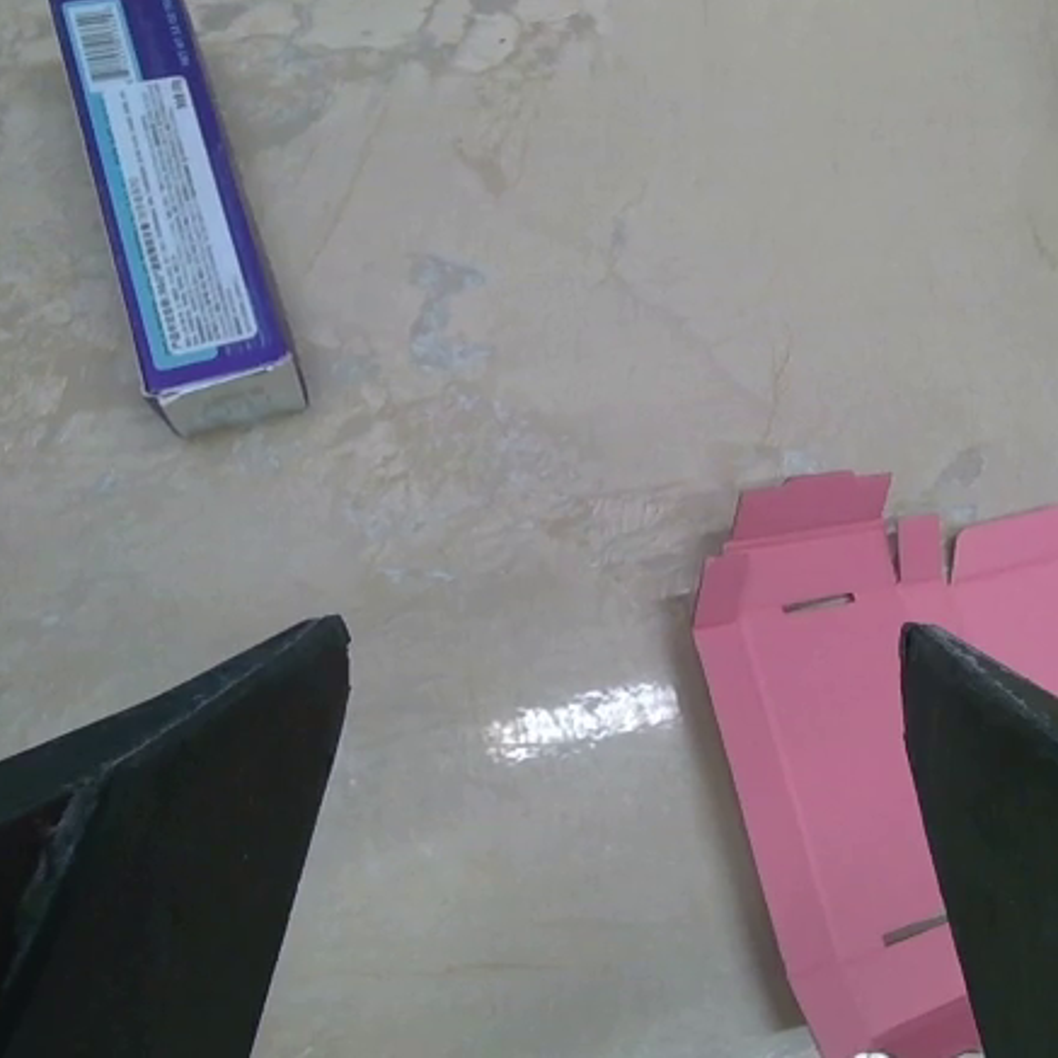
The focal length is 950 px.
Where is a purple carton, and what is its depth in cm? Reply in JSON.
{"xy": [211, 337], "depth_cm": 32.9}
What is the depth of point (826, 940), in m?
0.337
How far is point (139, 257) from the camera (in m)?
0.334
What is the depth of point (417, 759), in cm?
33.0
